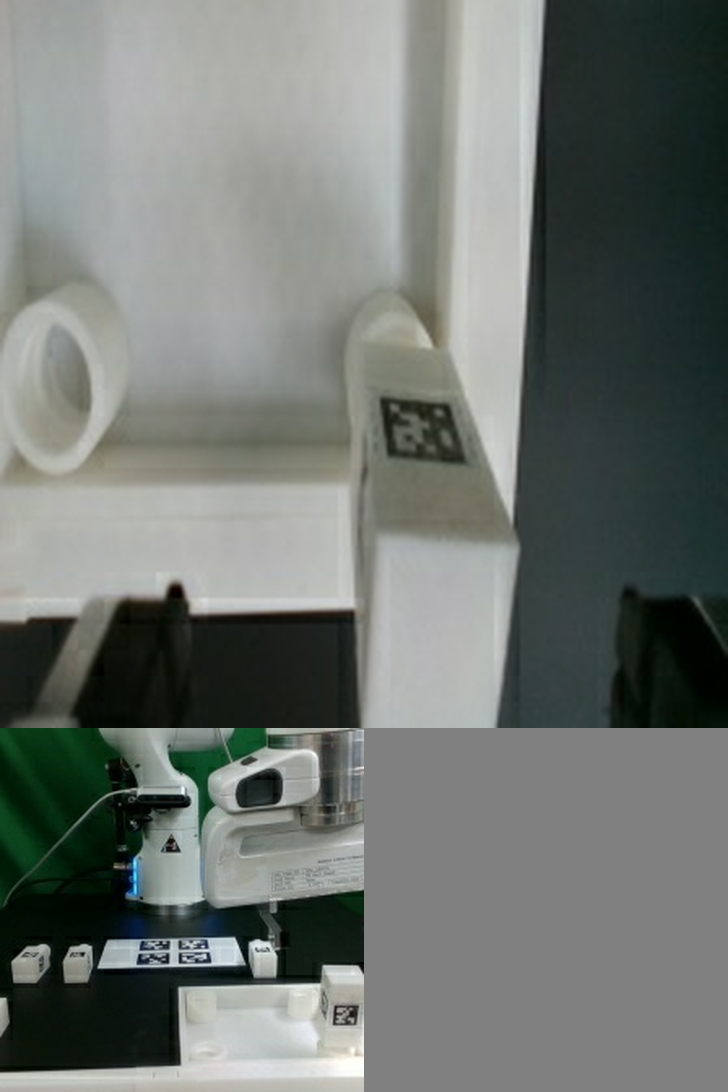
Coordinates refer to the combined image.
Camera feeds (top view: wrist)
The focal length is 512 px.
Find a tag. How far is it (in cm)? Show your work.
Location: (417, 430)
Opposite edges: (384, 430), (456, 430)
Size in the image = 456 - 384 = 72 px
True size ~ 1.9 cm
Depth = focal length * true size / size in the image = 512 * 1.9 / 72 = 13.5 cm
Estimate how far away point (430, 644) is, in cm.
11.0
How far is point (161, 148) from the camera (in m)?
0.18
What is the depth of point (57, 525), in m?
0.17
